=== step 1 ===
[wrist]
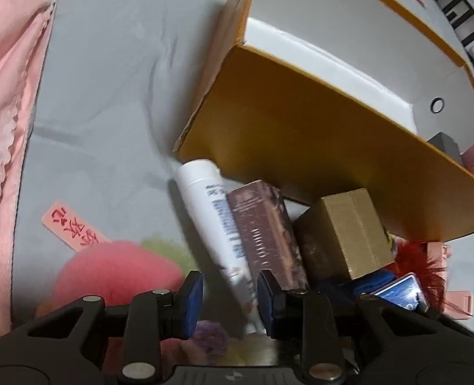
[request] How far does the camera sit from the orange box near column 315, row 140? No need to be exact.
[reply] 18 centimeters
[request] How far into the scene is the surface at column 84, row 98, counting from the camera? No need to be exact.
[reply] 22 centimeters
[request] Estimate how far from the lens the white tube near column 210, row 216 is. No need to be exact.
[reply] 19 centimeters
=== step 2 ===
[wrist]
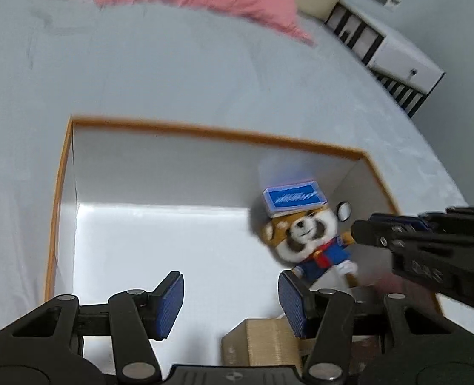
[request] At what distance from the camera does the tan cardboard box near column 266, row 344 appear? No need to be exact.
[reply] 21 centimeters
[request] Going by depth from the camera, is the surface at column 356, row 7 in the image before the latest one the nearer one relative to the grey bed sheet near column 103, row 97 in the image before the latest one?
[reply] No
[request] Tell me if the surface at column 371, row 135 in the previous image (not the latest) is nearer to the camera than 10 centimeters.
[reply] No
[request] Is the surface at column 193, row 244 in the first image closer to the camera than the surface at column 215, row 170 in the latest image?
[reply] Yes
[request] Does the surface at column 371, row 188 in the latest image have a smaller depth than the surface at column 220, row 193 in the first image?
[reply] No
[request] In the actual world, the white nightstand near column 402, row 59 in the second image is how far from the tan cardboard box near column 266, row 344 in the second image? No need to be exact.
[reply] 127 centimeters
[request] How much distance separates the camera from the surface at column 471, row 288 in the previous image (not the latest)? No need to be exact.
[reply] 34 centimeters
